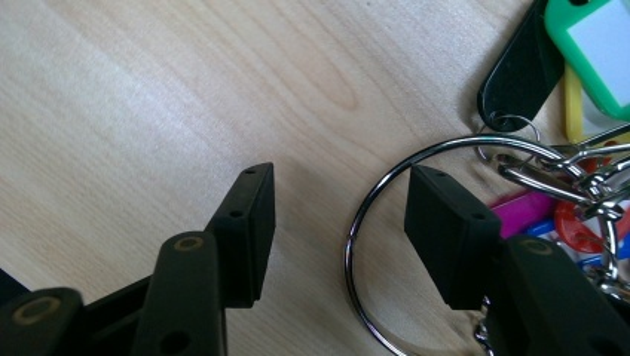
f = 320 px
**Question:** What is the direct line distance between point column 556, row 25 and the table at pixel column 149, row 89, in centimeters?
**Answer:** roughly 13.1 centimeters

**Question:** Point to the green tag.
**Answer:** column 593, row 45

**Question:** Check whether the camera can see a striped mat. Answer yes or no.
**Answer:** No.

